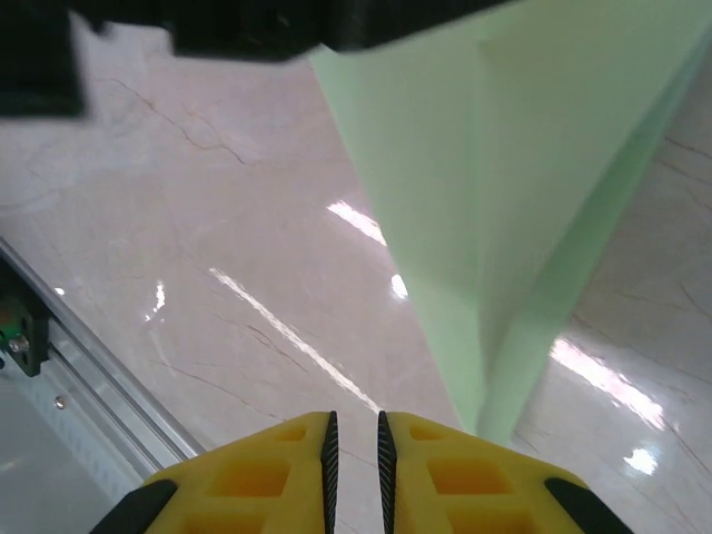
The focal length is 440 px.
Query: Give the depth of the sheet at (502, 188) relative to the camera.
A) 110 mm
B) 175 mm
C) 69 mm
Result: A)
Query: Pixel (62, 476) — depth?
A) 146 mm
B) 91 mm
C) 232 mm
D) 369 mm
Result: D)
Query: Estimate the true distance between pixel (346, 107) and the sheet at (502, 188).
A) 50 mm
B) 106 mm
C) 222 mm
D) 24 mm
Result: A)
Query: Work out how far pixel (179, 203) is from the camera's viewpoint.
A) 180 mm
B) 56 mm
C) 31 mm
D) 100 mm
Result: A)
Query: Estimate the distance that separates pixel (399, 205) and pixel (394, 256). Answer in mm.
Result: 16 mm
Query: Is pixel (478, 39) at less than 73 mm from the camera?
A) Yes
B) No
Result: B)
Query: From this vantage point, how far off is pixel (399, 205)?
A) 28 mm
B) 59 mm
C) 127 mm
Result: C)
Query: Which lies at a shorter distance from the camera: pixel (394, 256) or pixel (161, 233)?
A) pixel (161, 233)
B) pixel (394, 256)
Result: B)
